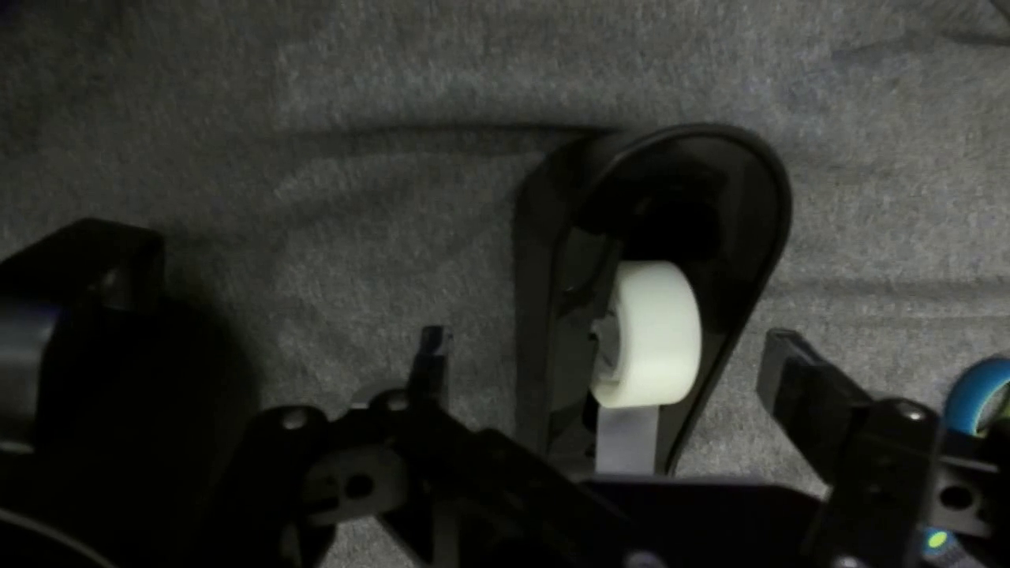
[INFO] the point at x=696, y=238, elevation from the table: 60 mm
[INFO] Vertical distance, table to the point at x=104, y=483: 90 mm
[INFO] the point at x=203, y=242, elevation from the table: 0 mm
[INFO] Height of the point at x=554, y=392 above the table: 52 mm
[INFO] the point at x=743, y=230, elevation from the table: 66 mm
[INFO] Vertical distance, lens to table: 196 mm
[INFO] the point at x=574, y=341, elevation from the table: 55 mm
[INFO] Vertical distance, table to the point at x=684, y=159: 68 mm
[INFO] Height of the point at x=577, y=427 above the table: 50 mm
